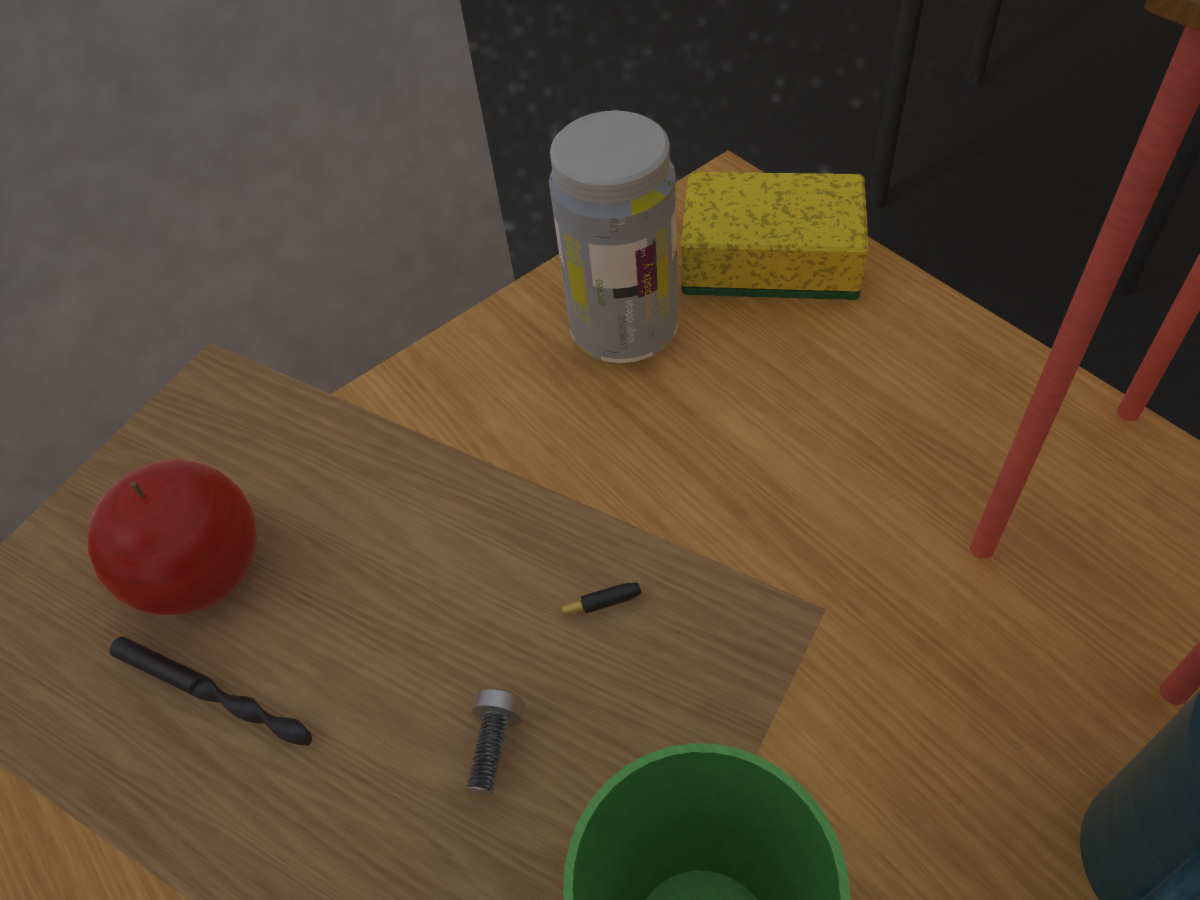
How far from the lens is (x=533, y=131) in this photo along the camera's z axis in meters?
1.757

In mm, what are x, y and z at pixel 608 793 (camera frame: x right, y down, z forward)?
(3, 114, 330)

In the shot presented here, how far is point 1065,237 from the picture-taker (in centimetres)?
149.5

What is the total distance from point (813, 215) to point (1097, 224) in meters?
1.133

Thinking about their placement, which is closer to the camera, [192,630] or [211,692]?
[211,692]

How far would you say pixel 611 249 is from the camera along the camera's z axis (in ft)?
1.657

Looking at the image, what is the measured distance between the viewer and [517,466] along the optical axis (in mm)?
541

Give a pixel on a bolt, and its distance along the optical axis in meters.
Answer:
(491, 736), 0.433 meters

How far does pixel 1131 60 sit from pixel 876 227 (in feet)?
2.108

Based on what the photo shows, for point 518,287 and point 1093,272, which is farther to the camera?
point 518,287

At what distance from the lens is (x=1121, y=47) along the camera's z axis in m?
1.773

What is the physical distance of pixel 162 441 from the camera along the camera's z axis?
1.874ft

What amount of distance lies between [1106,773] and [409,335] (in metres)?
0.853

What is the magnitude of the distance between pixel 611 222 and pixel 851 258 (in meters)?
0.160

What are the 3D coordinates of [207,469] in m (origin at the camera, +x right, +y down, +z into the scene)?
(-0.190, 0.009, 0.483)

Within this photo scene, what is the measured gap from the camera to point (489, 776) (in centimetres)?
42.3

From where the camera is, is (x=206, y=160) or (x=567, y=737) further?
(x=206, y=160)

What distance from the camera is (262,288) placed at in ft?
3.098
